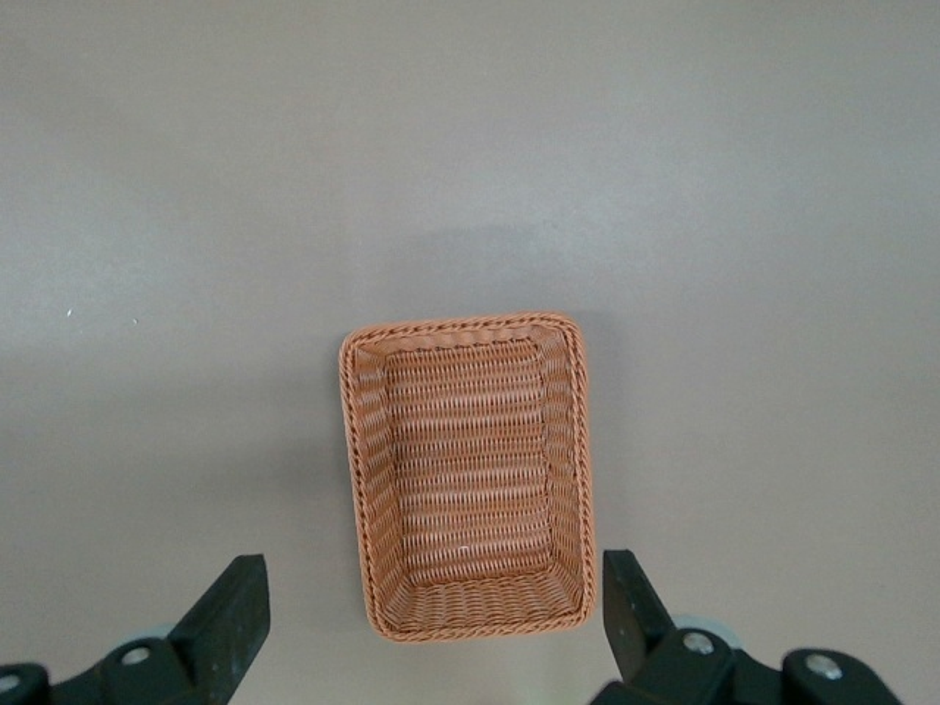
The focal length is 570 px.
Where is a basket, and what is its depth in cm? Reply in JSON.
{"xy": [464, 410], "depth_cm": 63.2}
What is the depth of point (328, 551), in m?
0.652
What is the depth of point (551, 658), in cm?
66.6
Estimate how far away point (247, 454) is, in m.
0.639
